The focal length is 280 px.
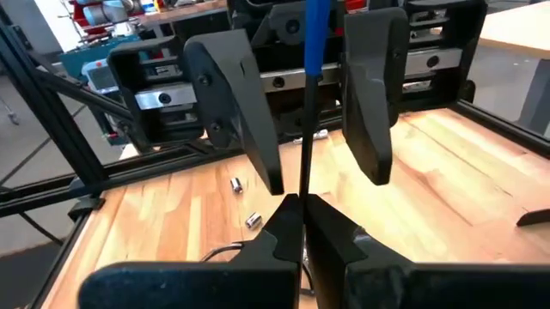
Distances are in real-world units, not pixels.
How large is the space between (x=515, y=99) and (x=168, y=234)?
261.0cm

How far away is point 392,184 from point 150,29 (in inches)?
88.65

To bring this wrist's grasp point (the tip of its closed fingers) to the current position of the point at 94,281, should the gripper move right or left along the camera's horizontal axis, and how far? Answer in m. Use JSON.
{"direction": "left", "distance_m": 0.034}

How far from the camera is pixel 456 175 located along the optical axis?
40.9 centimetres

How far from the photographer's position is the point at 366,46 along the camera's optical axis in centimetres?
11.8

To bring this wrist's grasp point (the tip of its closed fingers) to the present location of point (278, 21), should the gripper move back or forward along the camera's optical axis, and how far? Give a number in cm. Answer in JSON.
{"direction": "forward", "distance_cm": 2.9}

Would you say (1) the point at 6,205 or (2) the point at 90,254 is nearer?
(2) the point at 90,254

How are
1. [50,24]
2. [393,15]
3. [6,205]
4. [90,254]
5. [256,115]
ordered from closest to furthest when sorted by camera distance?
[256,115]
[393,15]
[90,254]
[6,205]
[50,24]

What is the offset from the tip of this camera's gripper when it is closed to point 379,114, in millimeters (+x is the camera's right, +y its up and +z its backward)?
(25, 33, 15)

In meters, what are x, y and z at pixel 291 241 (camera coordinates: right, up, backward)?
(0.004, -0.021, -0.067)

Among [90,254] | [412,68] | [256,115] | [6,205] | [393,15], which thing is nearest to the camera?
[256,115]

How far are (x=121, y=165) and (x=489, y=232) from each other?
2.051 feet

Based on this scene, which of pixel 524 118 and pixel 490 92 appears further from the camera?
pixel 490 92

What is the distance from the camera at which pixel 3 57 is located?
0.396 meters

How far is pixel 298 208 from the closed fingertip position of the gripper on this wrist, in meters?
0.019

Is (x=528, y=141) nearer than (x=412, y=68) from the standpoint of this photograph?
No

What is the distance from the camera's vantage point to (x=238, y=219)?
41.3 centimetres

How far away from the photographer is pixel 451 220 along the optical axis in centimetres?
34.6

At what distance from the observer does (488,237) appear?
318 mm

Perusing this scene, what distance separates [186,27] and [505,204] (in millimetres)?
2698

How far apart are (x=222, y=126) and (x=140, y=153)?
0.554m

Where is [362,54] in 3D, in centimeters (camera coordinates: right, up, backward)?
(3.7, 4.3, -11.8)

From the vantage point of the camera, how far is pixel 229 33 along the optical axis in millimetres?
122

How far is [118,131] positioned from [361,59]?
258.7cm

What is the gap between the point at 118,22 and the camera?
2019 mm

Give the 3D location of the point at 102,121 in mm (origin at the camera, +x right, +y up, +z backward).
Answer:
(-1416, 280, -2247)

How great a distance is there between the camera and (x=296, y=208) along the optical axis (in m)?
0.090
